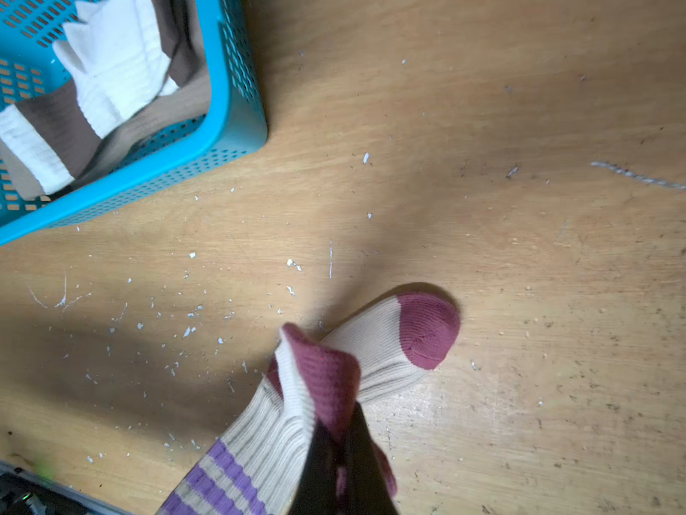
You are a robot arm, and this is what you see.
The camera sees point (669, 243) at a depth of 19.4 centimetres.
Of point (667, 232) and point (249, 325), the more distant from the viewpoint is point (249, 325).
Between point (249, 325) and point (669, 243), the distance is 32.4 centimetres.
The photo places point (65, 496) at a depth of 38.7 centimetres.
Point (177, 259) is more remote from the camera than point (338, 98) by 6.1 centimetres.
Taking depth into account, point (177, 259) and point (338, 98) are 22.9 centimetres apart.
